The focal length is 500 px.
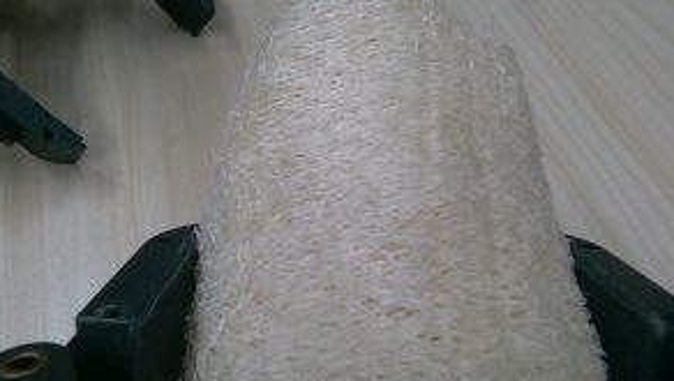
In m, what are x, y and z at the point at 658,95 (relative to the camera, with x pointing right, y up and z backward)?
(0.123, 0.036, -0.198)

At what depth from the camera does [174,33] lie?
0.742ft

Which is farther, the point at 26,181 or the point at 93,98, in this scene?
the point at 93,98

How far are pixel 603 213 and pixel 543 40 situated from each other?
85 millimetres

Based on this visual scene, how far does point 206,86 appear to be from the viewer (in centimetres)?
20.6

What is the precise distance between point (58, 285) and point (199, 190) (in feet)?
0.181

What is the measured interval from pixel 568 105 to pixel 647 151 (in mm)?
32

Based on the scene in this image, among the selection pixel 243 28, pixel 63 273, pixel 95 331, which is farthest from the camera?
pixel 243 28

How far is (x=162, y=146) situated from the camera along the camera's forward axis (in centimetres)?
18.9

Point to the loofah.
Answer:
[384, 257]

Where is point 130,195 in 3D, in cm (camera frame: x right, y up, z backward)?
(-7.4, -0.2, -17.6)

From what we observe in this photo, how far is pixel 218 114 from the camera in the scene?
197 millimetres

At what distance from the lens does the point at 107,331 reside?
0.062 m

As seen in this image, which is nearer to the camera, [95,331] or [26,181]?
[95,331]

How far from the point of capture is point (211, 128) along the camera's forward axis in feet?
0.634

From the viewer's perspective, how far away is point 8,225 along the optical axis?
170 millimetres

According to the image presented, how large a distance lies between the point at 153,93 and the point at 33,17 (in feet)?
0.281

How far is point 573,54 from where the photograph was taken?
0.212 metres
